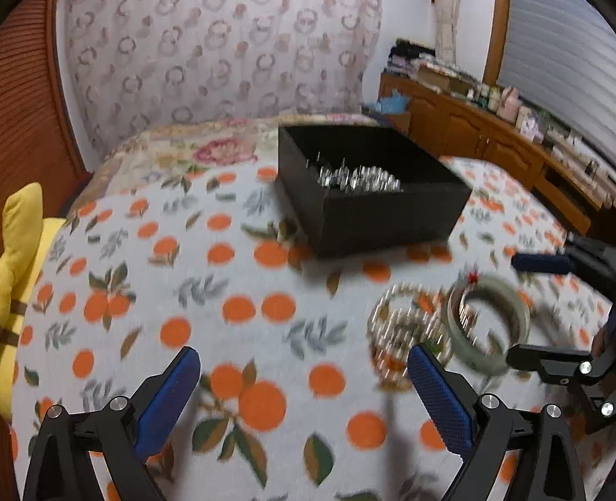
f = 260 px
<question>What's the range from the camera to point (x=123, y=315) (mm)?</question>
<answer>140 millimetres</answer>
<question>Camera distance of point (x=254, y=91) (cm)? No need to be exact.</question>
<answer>168 centimetres</answer>
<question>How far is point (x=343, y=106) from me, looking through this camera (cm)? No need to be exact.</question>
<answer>194 centimetres</answer>
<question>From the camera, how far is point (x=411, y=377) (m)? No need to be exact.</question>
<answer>0.11 metres</answer>
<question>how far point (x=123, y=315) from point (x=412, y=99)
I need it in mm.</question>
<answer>2089 millimetres</answer>
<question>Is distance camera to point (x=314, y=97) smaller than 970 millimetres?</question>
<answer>no</answer>
